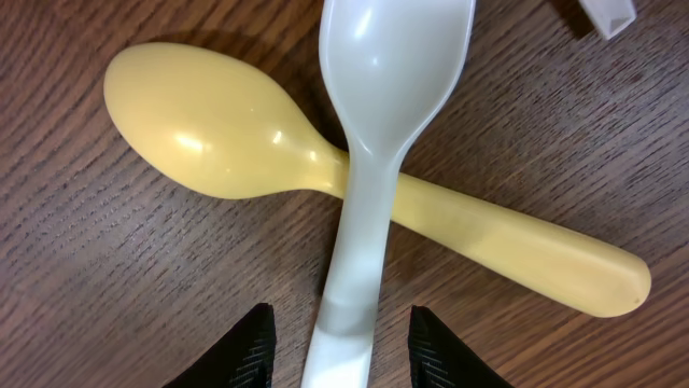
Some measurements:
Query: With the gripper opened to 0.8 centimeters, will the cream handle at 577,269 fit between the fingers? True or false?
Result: false
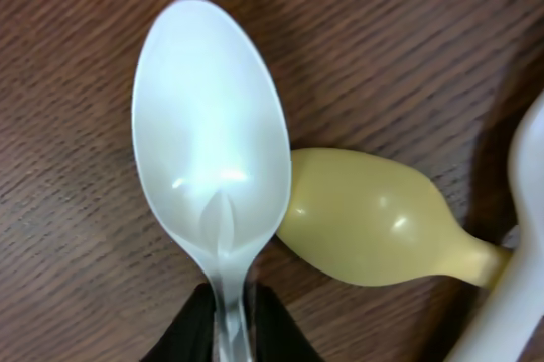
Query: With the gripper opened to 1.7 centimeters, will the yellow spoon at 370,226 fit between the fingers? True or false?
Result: false
